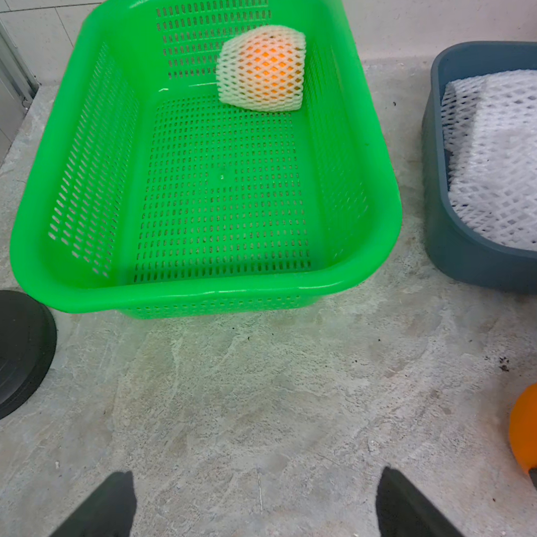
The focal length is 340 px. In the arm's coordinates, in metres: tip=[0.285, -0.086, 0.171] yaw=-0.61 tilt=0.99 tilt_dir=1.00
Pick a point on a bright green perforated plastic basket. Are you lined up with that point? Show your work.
Bright green perforated plastic basket: pixel (204, 291)
Spot straight below the gripper: (271, 489)
Gap right in the picture ≈ -0.036 m
Gap up in the picture ≈ 0.095 m
Picture right, in the arm's axes = (cos(yaw), sin(yaw)) = (cos(-0.61), sin(-0.61)) = (0.820, -0.573)
Picture up, in the arm's axes = (-sin(yaw), cos(yaw)) = (0.573, 0.820)
Move = gap right · picture right + gap up · picture up = -0.036 · (0.820, -0.573) + 0.095 · (0.573, 0.820) = (0.025, 0.099) m
Goal = tip + move = (0.285, -0.086) + (0.025, 0.099) = (0.310, 0.013) m
Distance to move = √(0.025² + 0.099²) = 0.102 m
Lined up (within 0.02 m)? 0.102 ≥ 0.02, so no
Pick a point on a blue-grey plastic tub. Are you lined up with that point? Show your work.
Blue-grey plastic tub: pixel (519, 282)
Spot straight below the gripper: (271, 489)
Gap right in the picture ≈ 0.199 m
Gap up in the picture ≈ 0.131 m
Picture right, in the arm's axes = (cos(yaw), sin(yaw)) = (cos(-0.61), sin(-0.61)) = (0.820, -0.573)
Picture up, in the arm's axes = (-sin(yaw), cos(yaw)) = (0.573, 0.820)
Move = gap right · picture right + gap up · picture up = 0.199 · (0.820, -0.573) + 0.131 · (0.573, 0.820) = (0.238, -0.007) m
Goal = tip + move = (0.285, -0.086) + (0.238, -0.007) = (0.523, -0.093) m
Distance to move = √(0.238² + (-0.007)²) = 0.238 m
Lined up (within 0.02 m)? 0.238 ≥ 0.02, so no
